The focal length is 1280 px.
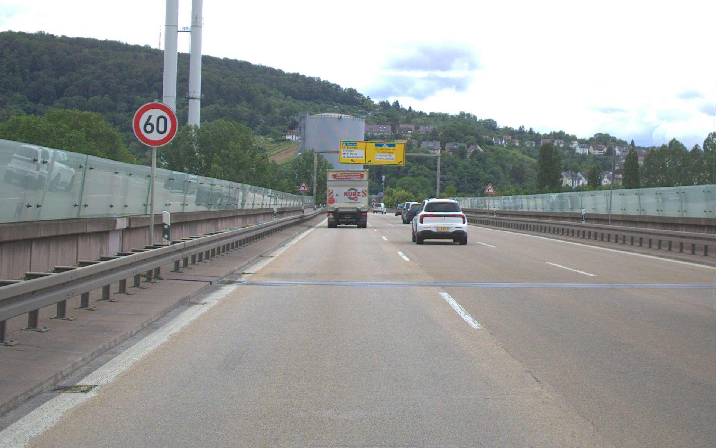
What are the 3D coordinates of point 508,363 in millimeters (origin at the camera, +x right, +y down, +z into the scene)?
(1462, 1374, 12252)

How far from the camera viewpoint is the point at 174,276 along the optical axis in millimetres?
23079

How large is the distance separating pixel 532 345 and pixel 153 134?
9714 millimetres

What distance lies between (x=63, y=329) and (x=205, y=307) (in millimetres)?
4581

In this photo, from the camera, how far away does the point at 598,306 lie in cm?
1910

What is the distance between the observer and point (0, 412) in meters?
8.77

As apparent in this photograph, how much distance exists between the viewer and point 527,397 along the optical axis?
10.2m

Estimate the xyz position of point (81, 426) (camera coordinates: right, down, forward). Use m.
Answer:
(-1.86, 1.39, 8.67)

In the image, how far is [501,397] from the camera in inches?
402

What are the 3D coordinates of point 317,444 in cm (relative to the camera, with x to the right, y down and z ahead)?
(-24, 143, 818)

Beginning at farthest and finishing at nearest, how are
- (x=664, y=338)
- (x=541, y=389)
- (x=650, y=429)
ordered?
(x=664, y=338) > (x=541, y=389) > (x=650, y=429)

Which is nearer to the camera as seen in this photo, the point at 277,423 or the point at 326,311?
the point at 277,423

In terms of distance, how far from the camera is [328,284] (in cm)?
2340

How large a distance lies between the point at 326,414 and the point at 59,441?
6.77 ft

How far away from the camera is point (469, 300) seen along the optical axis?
19930 millimetres

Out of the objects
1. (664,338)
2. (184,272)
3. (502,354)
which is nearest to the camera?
(502,354)

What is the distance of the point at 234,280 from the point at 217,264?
3550 mm

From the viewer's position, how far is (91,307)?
1607 cm

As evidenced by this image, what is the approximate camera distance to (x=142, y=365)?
11954 mm

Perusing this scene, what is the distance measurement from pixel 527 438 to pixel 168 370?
4.25 m

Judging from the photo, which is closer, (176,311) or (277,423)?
(277,423)

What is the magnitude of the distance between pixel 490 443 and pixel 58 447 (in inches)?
108

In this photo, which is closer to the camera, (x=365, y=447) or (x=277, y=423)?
(x=365, y=447)
